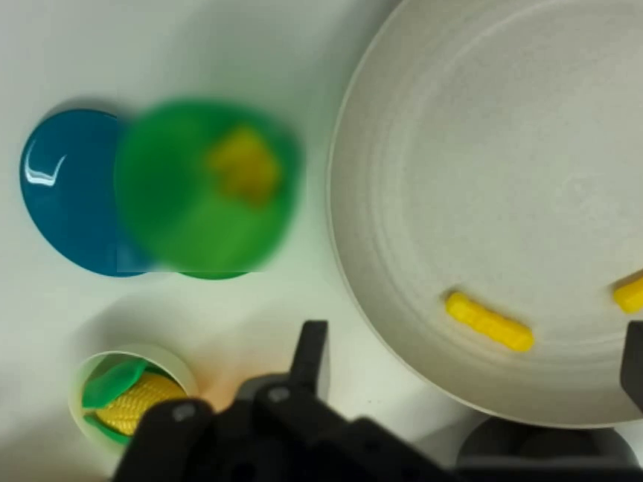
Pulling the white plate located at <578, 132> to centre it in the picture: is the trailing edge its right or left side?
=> right
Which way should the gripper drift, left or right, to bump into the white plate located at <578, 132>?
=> right
